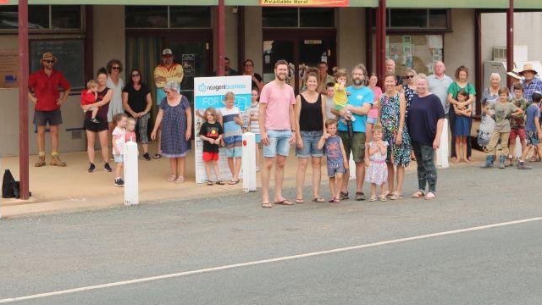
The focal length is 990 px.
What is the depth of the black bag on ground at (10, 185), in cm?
1304.7
